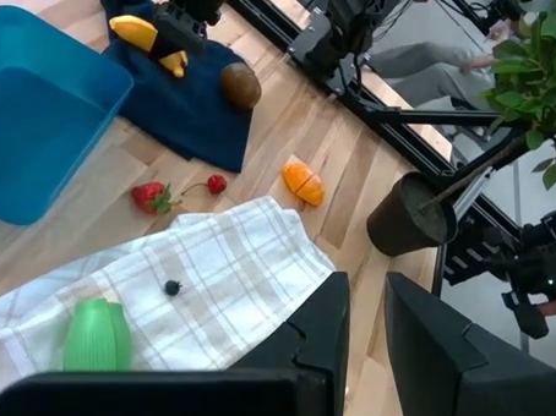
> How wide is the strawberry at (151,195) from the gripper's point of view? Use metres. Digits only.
0.036
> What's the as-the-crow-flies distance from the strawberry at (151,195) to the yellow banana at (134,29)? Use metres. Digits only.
0.202
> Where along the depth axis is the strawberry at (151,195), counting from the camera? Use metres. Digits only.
0.413
